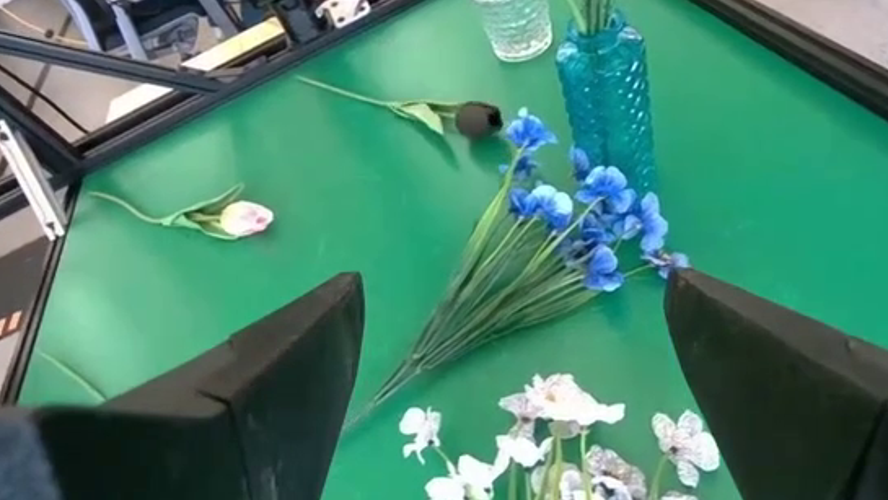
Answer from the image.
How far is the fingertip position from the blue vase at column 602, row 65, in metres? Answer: 0.239 metres
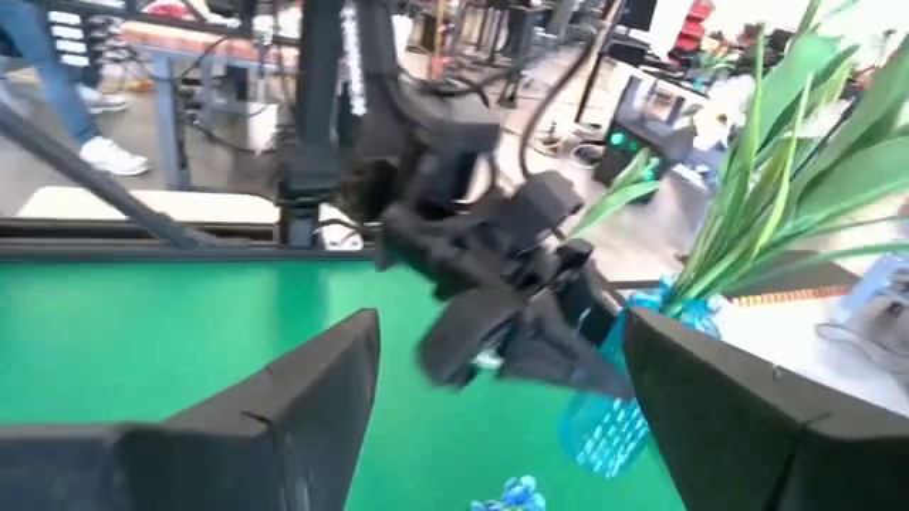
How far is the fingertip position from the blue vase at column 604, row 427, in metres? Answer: 0.247 metres
